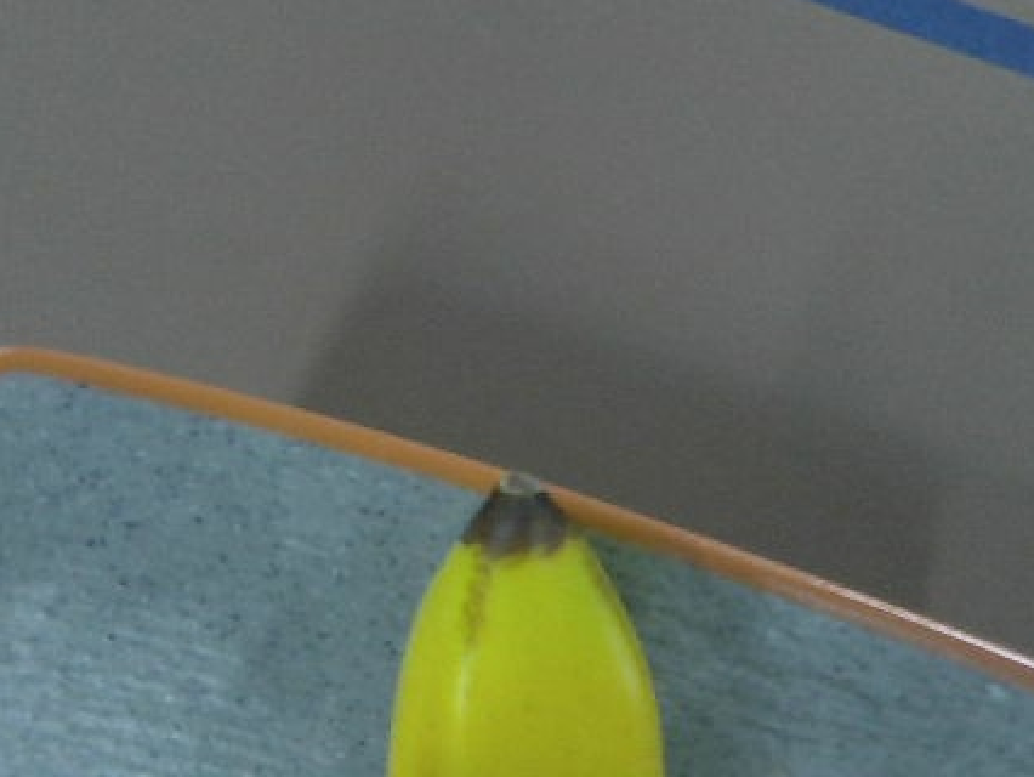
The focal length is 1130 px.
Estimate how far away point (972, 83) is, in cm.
22.8
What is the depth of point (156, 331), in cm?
21.8
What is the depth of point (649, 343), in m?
0.22
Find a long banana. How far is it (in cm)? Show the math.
Pixel: (525, 761)
Edges: (399, 683), (651, 683)
Apparent span = 651 − 399 = 252 px
Physical span ≈ 3.4 cm
Depth = focal length × physical span ÷ apparent span = 1130 × 3.4 ÷ 252 = 15.2 cm
